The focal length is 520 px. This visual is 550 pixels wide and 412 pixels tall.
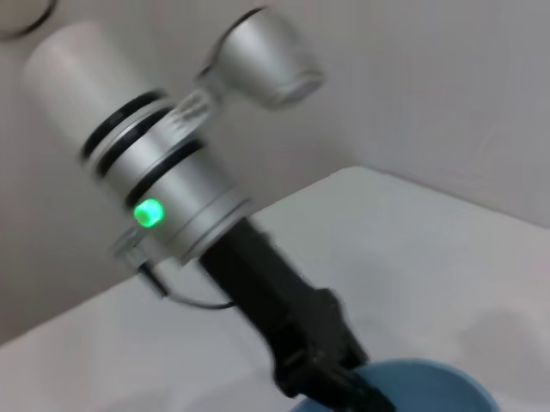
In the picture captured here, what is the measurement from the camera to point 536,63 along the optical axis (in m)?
0.44

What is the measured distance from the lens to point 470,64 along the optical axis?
49.8cm

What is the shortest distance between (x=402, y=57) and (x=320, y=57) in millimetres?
155

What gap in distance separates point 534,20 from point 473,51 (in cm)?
6.8

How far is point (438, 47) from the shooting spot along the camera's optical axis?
51.9 cm

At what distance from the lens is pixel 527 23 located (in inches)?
16.98

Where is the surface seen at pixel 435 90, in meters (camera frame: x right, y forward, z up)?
(0.163, 0.551, 0.123)

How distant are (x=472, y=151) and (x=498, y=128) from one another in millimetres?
49

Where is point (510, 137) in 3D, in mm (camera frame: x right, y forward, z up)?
(219, 503, 66)

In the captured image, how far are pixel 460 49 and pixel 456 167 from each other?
0.459 feet

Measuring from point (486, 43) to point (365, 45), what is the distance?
0.16 meters

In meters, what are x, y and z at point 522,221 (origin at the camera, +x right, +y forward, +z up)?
(0.252, 0.548, -0.015)

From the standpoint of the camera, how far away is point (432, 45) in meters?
0.52

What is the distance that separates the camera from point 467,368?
0.42 meters

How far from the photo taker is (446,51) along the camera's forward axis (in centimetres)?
51.3

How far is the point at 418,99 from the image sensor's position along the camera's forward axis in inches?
22.75

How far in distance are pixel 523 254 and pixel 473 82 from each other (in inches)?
6.84

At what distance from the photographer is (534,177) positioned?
1.656ft
